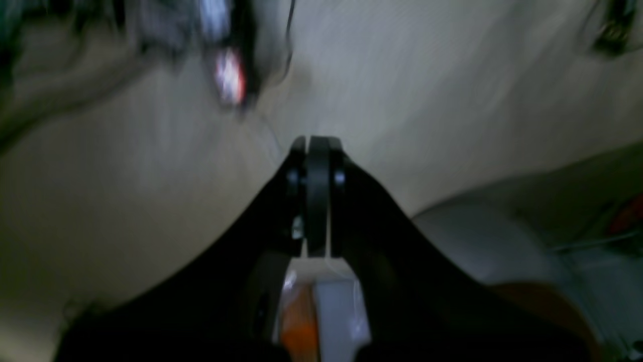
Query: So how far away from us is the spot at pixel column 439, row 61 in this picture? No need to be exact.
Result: Looks like 22 centimeters.
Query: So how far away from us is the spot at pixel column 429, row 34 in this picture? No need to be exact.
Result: Looks like 20 centimeters.
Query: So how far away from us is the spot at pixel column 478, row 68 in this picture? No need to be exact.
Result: Looks like 22 centimeters.
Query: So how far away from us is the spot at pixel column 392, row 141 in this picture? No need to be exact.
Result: Looks like 26 centimeters.
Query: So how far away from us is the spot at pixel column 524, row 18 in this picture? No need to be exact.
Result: Looks like 20 centimeters.
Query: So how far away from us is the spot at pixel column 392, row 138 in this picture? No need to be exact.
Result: Looks like 25 centimeters.
